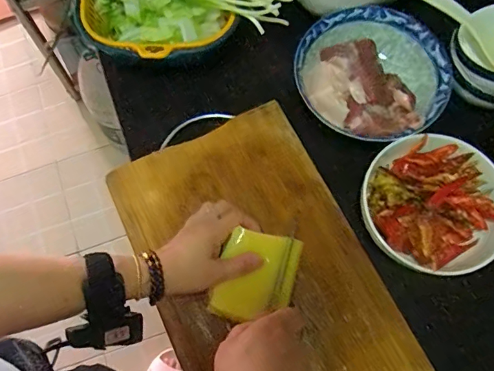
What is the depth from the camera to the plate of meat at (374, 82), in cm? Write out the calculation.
Edge pixels: (293, 73), (452, 73)
True size across the view ≈ 19.7 cm
Apparent size = 452 − 293 = 159 px
Focal length ≈ 440 px
Depth = focal length × true size / apparent size = 440 × 19.7 / 159 = 54.5 cm
